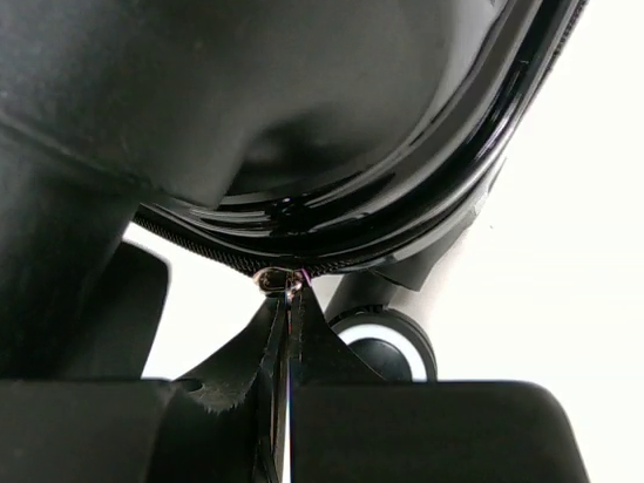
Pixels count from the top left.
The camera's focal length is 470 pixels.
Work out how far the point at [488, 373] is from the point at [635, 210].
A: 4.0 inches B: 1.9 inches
A

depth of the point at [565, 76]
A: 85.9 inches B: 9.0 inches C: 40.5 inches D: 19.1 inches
B

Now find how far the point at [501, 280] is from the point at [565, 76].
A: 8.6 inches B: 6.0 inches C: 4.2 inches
C

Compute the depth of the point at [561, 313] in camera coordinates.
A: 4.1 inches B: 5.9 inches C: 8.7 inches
C

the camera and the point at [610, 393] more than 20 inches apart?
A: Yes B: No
B

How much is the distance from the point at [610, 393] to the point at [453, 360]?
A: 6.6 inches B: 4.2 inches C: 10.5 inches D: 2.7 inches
D

